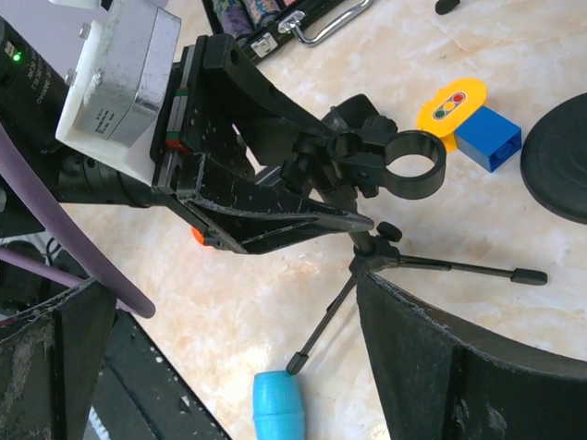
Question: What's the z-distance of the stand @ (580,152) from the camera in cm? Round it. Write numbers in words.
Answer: Thirty centimetres

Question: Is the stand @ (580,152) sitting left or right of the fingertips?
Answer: Right

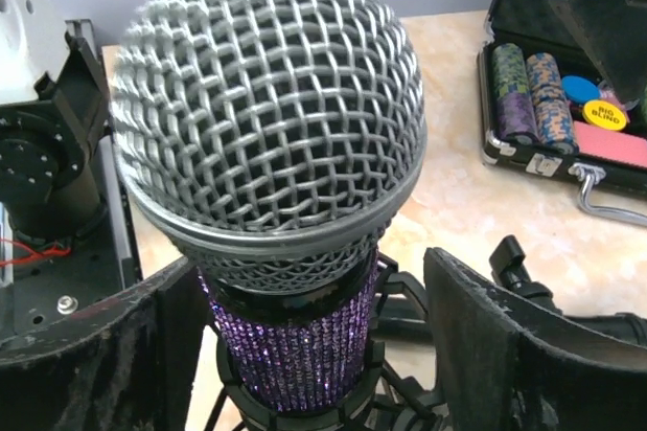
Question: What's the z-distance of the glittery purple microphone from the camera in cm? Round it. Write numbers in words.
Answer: Seven centimetres

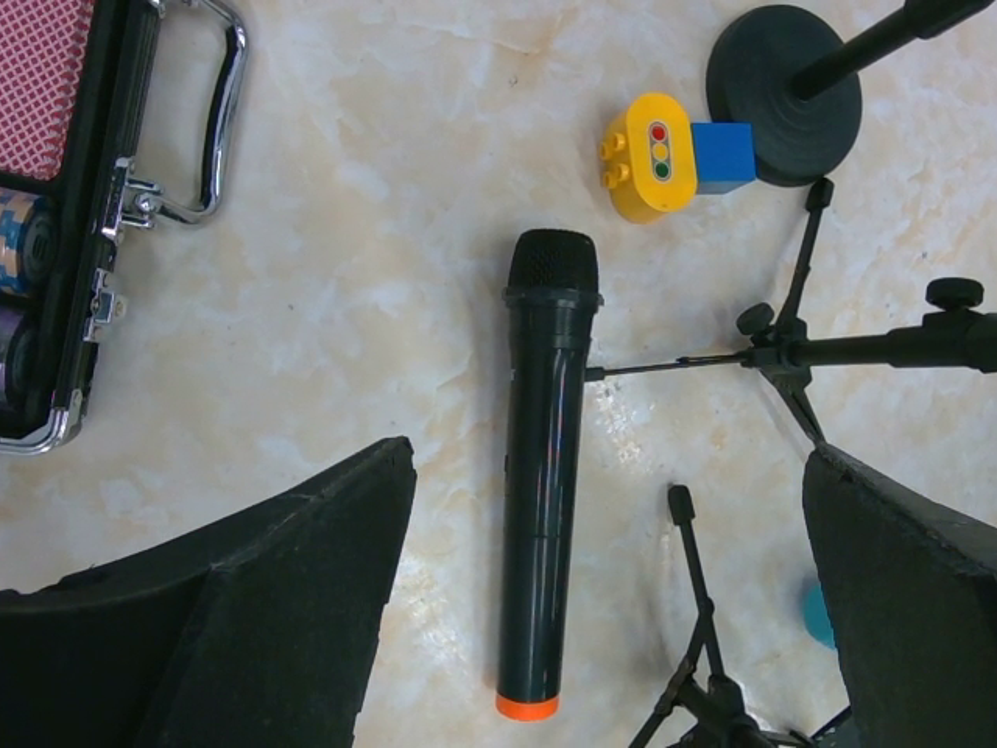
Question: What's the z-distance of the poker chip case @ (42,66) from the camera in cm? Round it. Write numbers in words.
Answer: Twenty-six centimetres

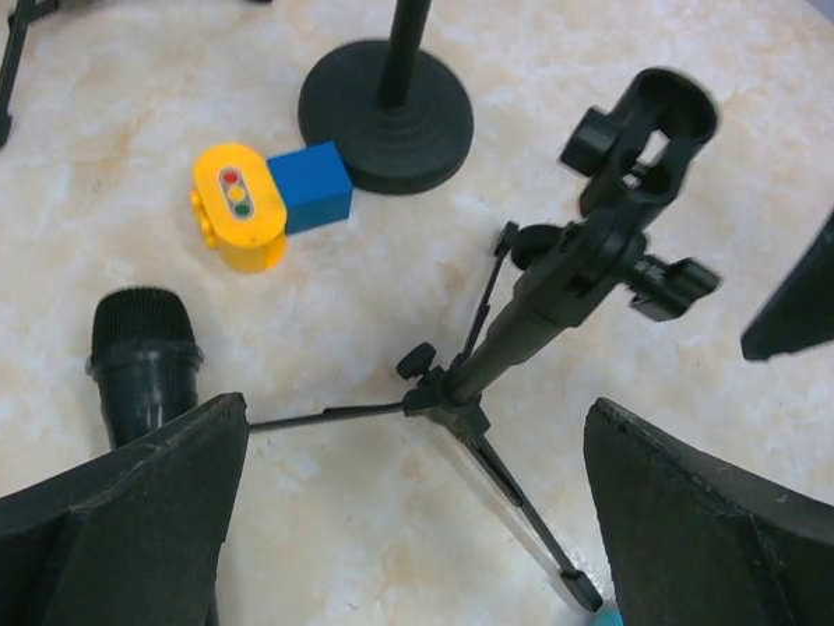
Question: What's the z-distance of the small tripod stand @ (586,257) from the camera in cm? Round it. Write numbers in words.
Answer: Fifteen centimetres

